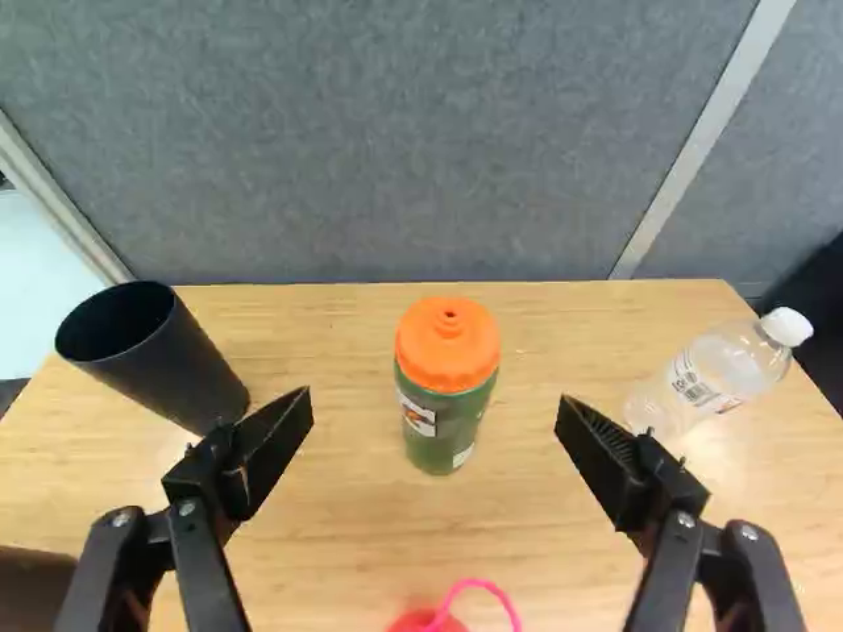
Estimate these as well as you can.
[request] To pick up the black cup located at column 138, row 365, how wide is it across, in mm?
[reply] 89 mm wide.
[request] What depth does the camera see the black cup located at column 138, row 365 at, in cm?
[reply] Looks like 23.8 cm.
